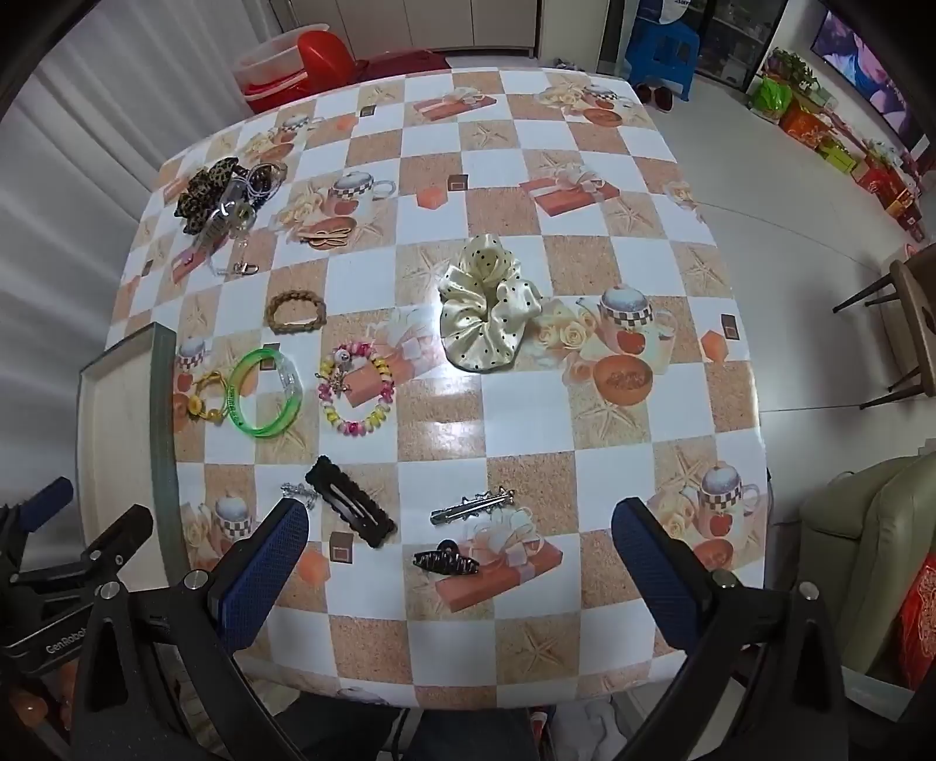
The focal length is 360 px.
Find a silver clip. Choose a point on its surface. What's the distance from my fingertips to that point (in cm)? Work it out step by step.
Where the fingertips would meet: at (460, 499), depth ≈ 12.9 cm
Silver clip: at (471, 508), depth ≈ 25.8 cm
Ahead = object depth − fingertip depth = 25.8 − 12.9 = 12.9 cm
Right of the fingertips ≈ 0.9 cm
Down from the fingertips ≈ 4.3 cm
Total distance = √(ahead² + right² + down²) = √(12.9² + 0.9² + 4.3²) = 13.6 cm
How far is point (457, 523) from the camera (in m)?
0.257
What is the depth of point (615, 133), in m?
0.322
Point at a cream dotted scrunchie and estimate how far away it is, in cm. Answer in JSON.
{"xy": [489, 308], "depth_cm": 27.5}
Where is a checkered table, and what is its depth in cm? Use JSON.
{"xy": [585, 457], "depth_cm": 26.0}
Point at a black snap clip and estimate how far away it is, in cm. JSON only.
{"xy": [351, 510], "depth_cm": 25.8}
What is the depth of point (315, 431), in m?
0.279
